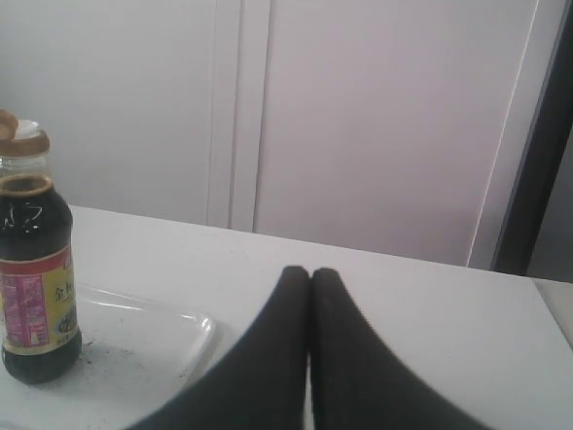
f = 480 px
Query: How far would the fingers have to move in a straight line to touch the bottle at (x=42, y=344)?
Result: The bottle at (x=42, y=344) is 39.7 centimeters away.
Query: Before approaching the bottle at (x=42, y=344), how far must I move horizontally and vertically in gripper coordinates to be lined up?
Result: It's 23.0 centimeters to the left and 21.2 centimeters down.
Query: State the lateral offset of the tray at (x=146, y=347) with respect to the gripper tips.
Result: Estimate: 16.3 centimeters to the left.
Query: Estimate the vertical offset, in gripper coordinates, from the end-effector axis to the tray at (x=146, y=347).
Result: The TCP, moving up or down in the tool frame to center on the tray at (x=146, y=347), needs to go 26.5 centimeters down.
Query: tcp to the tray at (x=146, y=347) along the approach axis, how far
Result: The tray at (x=146, y=347) is 30.3 centimeters ahead.
